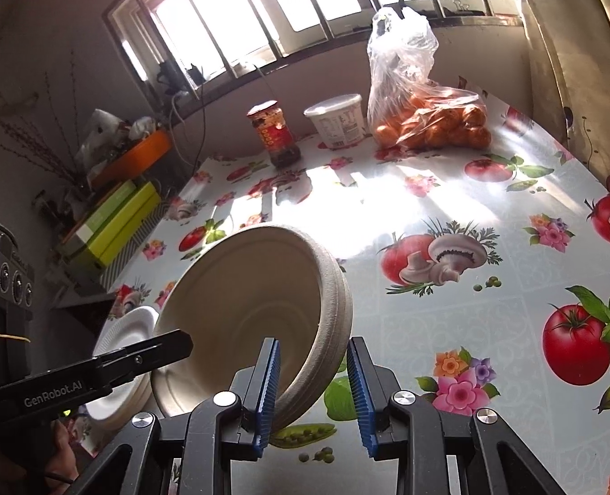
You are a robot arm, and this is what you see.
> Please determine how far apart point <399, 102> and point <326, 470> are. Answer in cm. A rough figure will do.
49 cm.
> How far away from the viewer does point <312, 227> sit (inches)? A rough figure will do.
14 in.
